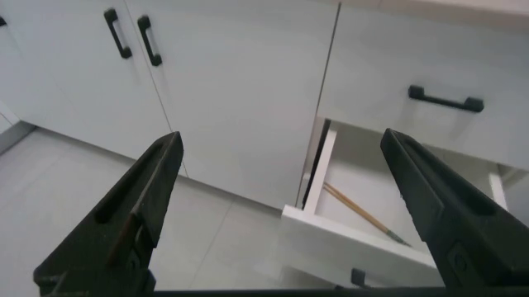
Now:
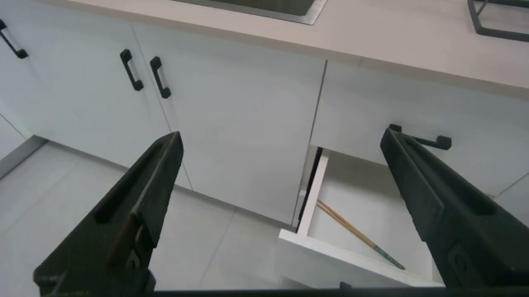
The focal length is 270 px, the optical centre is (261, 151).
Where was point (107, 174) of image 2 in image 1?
[98, 162]
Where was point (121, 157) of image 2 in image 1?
[112, 141]
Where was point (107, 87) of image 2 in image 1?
[93, 57]
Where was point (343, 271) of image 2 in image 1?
[357, 254]
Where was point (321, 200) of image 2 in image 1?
[328, 183]
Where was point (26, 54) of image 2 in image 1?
[4, 23]
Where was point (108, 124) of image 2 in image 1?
[97, 104]
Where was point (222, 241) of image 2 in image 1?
[220, 232]
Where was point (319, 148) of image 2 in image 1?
[327, 121]
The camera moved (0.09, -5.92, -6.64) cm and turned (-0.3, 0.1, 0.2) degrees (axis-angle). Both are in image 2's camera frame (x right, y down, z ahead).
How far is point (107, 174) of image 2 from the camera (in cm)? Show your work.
In image 1: (98, 162)
Lens distortion: small
With the camera's turn undone = (98, 162) rotated by (0.3, -0.1, -0.2) degrees = (97, 161)
Disparity in y = 161 - 174 = -13 px
Pixels from centre = 161 - 151 = 10 px
Depth = (focal length * move down - pixels from centre * move ahead) / disparity = (270 * (-5.92) - 10 * (-6.64)) / (-13) = (-1598.4 - (-66.4)) / (-13) = -1532 / (-13) = 117.8 cm
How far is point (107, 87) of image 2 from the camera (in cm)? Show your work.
In image 1: (93, 57)
Lens distortion: small
With the camera's turn undone = (93, 57) rotated by (0.3, -0.1, -0.2) degrees = (92, 56)
Disparity in y = 56 - 87 = -31 px
Pixels from centre = 56 - 151 = -95 px
Depth = (focal length * move down - pixels from centre * move ahead) / disparity = (270 * (-5.92) - (-95) * (-6.64)) / (-31) = (-1598.4 - 630.8) / (-31) = -2229.2 / (-31) = 71.9 cm
